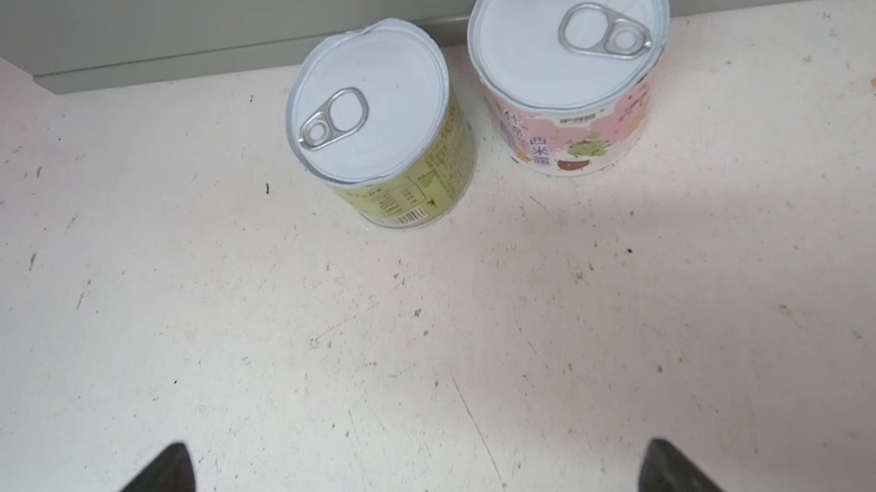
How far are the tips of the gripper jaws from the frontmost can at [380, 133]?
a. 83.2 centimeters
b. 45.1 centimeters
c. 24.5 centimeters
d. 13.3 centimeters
d

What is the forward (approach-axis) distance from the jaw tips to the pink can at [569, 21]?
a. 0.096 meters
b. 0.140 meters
b

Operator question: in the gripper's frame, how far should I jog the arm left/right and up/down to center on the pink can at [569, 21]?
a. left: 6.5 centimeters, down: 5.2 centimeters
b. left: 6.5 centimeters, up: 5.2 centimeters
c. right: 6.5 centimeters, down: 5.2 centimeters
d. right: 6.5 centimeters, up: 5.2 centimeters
d

